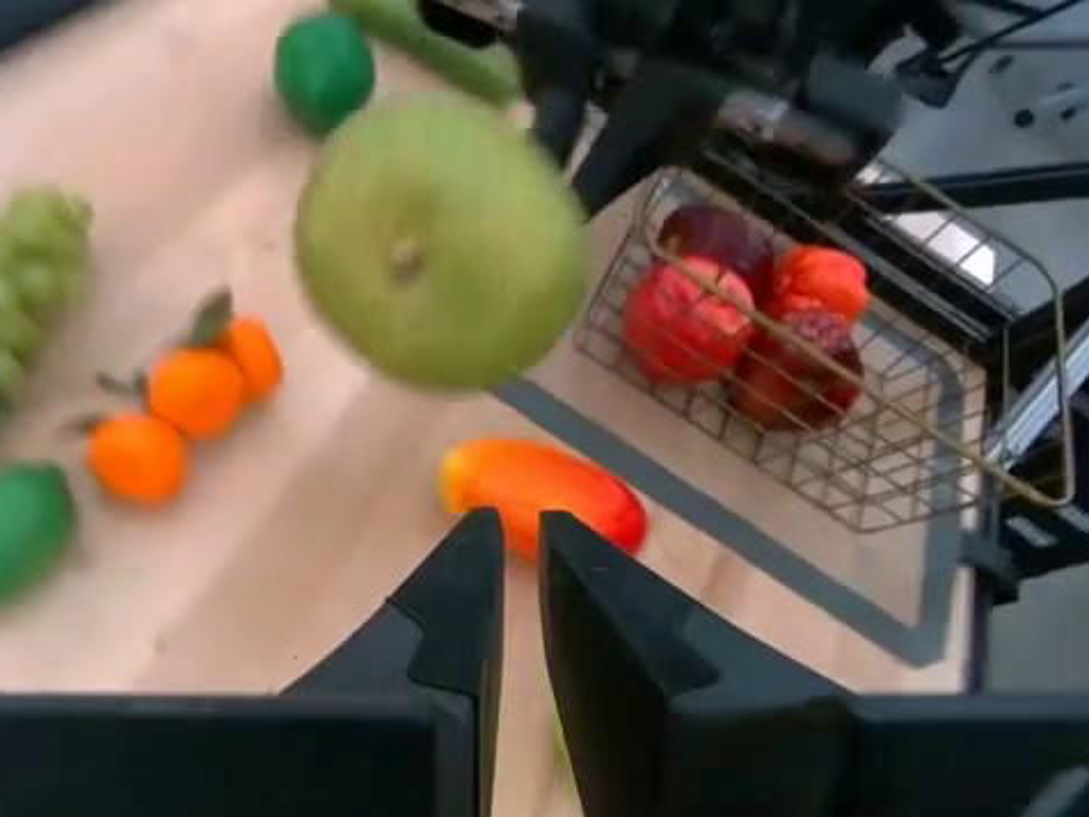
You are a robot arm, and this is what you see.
Q: How wide do my fingers need to spread to hold the green pear at pixel 440,218?
A: Around 3.0 in across.
